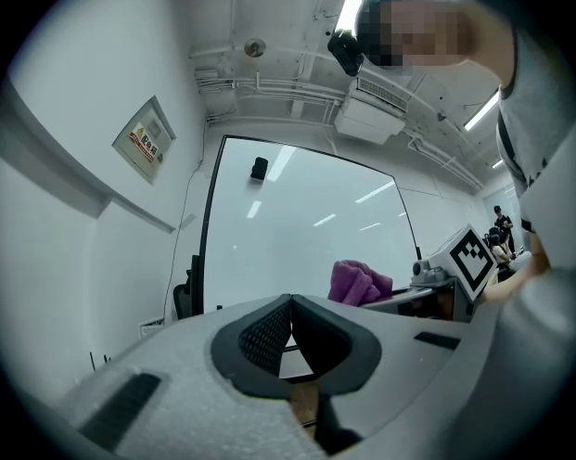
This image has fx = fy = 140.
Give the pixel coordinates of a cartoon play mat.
I can't spot any cartoon play mat.

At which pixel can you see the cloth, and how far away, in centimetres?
(360, 281), 14 cm

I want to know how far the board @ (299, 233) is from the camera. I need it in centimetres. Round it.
54 cm

